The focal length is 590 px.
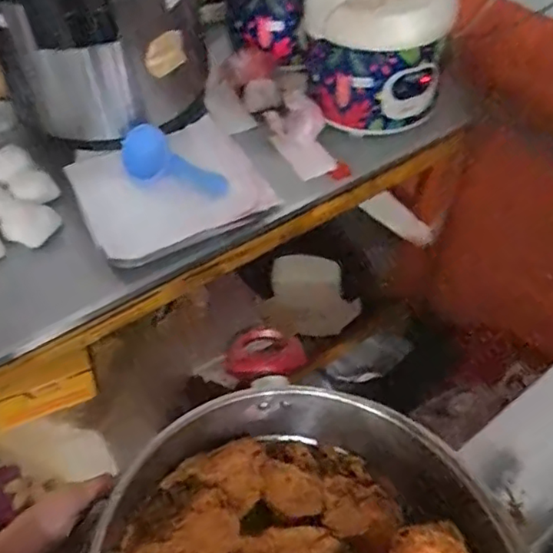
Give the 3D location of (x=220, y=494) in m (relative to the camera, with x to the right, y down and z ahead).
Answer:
(-0.049, 0.188, 0.512)

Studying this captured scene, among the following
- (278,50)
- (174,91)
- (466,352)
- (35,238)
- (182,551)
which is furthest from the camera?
(466,352)

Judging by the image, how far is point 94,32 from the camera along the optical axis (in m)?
0.886

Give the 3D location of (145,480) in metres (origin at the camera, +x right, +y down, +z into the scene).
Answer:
(-0.121, 0.188, 0.546)

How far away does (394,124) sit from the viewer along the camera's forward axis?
1.061m

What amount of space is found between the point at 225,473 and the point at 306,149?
732 millimetres

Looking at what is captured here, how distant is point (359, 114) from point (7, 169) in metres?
0.637

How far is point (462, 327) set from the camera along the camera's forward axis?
1529mm

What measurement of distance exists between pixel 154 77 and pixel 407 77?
0.430 meters

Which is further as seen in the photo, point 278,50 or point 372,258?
point 372,258

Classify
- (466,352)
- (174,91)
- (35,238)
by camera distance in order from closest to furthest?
1. (35,238)
2. (174,91)
3. (466,352)

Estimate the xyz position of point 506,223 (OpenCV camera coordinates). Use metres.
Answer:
(0.570, -0.131, 1.476)

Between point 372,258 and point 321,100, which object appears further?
point 372,258

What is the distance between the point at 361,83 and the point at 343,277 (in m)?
0.694

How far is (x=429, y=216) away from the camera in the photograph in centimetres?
140.5

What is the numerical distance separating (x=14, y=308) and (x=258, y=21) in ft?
2.330

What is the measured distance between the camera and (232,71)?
46.26 inches

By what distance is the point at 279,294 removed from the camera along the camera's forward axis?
1.617 metres

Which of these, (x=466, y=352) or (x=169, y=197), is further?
(x=466, y=352)

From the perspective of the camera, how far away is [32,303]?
3.003ft

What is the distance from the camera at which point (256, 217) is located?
0.954 meters

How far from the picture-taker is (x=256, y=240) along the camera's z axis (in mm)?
970

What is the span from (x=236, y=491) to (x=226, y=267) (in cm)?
50.7
